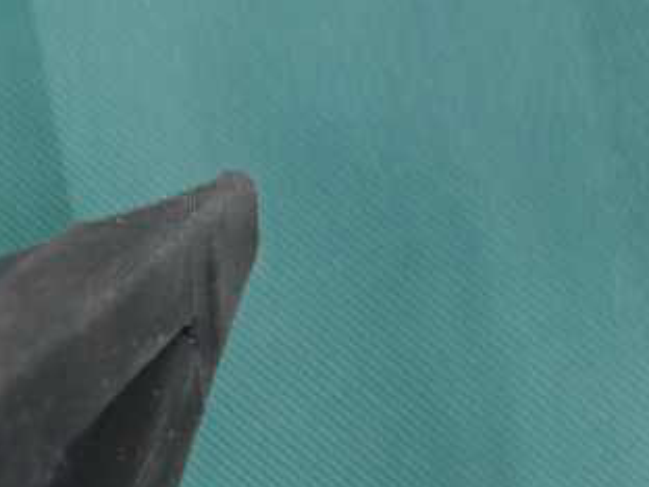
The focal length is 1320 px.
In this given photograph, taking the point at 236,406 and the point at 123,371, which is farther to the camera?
the point at 236,406

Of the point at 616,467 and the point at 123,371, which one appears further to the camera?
the point at 616,467

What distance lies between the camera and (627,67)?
21.0 centimetres

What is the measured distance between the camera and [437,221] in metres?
0.214

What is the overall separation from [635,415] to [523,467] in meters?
0.020

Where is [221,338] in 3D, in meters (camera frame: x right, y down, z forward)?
(-0.012, 0.011, 0.163)

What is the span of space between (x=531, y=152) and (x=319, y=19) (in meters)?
0.042

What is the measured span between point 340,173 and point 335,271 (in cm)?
1.6

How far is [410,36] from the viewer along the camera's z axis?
0.709 feet

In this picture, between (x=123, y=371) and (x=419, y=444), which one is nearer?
(x=123, y=371)

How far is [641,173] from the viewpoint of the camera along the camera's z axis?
20.9 centimetres

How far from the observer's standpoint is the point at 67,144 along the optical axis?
225 millimetres

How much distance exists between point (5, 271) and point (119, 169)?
4.01 inches

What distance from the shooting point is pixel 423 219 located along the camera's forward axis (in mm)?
215

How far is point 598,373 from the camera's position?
0.209m

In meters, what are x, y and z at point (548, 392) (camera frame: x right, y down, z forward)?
(0.035, 0.024, 0.210)

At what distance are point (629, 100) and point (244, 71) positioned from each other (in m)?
0.064

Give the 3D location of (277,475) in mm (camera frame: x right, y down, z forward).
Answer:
(-7, 37, 217)

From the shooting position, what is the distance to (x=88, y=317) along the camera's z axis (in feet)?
0.378

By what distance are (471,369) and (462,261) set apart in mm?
17

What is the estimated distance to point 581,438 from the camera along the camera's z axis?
0.209 metres
